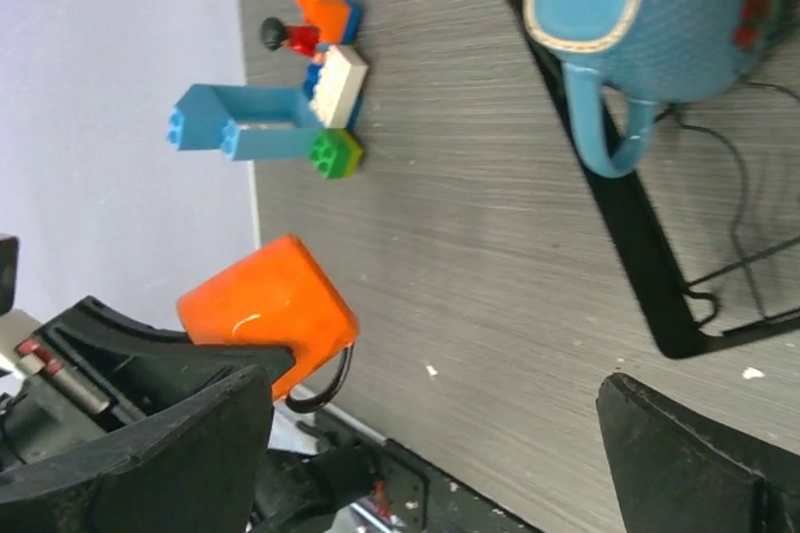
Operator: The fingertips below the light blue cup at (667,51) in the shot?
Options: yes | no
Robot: yes
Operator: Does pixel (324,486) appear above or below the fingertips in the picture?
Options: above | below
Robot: below
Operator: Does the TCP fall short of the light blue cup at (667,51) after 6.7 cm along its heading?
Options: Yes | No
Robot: Yes
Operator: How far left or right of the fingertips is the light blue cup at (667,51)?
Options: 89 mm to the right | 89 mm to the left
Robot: 89 mm to the right
